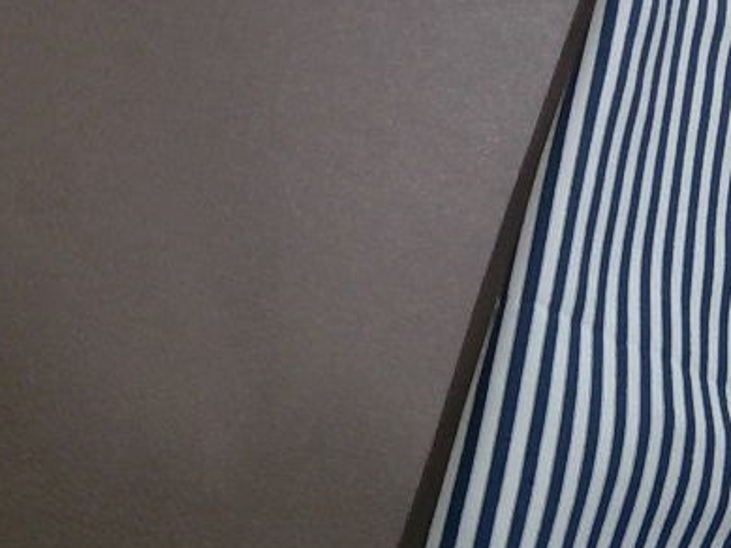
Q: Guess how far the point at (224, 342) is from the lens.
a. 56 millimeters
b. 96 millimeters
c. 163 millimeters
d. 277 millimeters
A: c.
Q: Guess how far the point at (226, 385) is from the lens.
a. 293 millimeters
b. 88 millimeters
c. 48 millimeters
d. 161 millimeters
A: d.
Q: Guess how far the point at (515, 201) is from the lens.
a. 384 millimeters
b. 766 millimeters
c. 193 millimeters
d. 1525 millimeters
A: c.
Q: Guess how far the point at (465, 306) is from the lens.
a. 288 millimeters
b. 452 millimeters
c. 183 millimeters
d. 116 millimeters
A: c.
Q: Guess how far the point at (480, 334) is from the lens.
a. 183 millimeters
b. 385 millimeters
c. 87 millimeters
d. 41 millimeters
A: a.
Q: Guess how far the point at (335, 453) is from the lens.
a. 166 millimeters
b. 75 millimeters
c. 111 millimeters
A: a.
